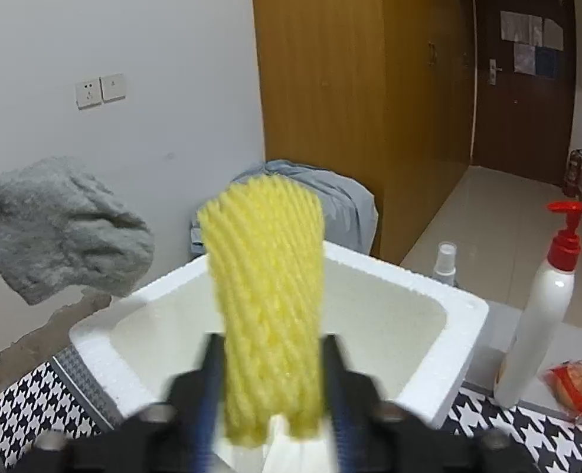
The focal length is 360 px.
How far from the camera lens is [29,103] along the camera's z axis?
0.775 meters

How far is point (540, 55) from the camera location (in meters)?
2.512

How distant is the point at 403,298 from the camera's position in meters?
0.208

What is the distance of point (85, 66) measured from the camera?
0.884 m

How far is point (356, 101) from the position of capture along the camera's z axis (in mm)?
1312

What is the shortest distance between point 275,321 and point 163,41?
1284 mm

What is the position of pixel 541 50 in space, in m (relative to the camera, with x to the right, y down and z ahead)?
(2.396, -1.778, 2.479)

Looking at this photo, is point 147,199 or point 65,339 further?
point 147,199

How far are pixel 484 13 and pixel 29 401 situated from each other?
3.994m

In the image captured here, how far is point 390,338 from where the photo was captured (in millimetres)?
223

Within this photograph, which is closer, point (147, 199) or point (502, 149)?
point (147, 199)

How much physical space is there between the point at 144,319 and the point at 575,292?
2.140 meters

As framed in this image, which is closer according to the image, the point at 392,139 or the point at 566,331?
the point at 566,331

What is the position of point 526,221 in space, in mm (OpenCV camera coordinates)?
(1760, -130, 2283)

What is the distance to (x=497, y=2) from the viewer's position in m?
2.518

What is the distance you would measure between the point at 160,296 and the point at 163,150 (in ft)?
3.697

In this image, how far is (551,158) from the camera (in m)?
2.867

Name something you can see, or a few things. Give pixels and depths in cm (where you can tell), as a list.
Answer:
- red snack packet [581,384]
- open white foam box [460,316]: 17.8 cm
- yellow foam net [268,316]
- white pump bottle [537,333]: 23.9 cm
